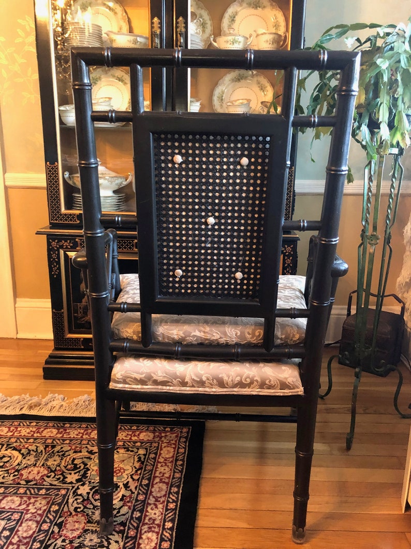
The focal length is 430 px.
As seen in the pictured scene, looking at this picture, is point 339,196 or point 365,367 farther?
point 365,367

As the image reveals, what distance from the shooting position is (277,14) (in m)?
1.75

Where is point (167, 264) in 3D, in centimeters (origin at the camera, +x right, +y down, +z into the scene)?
(-9, -2, 97)

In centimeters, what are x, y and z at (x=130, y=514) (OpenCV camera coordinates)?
(-21, 69, 123)

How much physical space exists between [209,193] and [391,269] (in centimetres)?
168

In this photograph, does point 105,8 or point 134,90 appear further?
point 105,8

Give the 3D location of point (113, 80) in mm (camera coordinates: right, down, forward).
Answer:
(-409, -859, 1899)

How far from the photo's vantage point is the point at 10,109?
209 centimetres

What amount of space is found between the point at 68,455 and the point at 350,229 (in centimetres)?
167

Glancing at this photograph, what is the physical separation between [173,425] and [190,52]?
4.13 ft

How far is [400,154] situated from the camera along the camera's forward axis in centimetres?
156

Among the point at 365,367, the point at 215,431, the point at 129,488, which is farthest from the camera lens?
the point at 365,367

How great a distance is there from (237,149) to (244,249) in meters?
0.21

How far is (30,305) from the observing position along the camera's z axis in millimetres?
2346

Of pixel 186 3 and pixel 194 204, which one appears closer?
pixel 194 204

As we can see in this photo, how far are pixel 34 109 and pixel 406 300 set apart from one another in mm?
2025

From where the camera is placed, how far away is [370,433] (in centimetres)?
161

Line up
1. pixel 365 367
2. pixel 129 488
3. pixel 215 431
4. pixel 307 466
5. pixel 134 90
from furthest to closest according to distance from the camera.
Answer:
1. pixel 365 367
2. pixel 215 431
3. pixel 129 488
4. pixel 307 466
5. pixel 134 90

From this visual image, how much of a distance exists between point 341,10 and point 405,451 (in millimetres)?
1908

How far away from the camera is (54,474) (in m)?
1.37

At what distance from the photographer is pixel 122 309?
101cm

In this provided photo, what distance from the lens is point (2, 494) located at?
1.30 metres

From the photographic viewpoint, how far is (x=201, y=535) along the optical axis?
3.85ft
